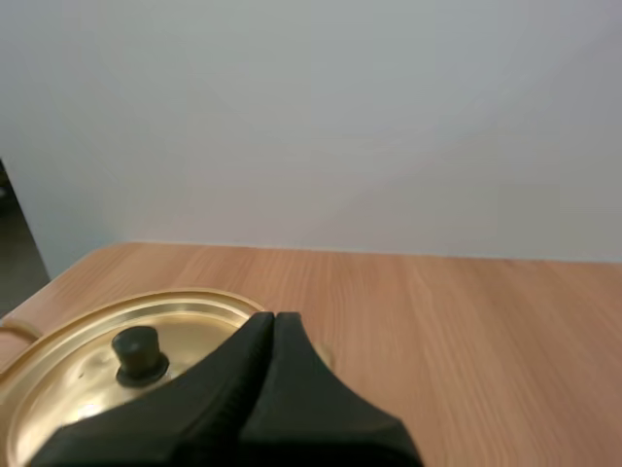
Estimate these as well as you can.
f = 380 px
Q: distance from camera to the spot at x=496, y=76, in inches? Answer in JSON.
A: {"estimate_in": 15.7}
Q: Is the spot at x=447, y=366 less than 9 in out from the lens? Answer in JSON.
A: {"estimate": false}
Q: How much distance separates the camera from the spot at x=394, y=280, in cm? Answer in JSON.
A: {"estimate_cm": 44.5}
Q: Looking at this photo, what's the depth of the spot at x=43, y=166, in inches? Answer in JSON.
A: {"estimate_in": 19.5}
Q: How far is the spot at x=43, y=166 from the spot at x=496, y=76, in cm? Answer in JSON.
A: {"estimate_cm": 56.8}
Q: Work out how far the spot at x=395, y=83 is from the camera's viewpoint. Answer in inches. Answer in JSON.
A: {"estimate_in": 16.2}
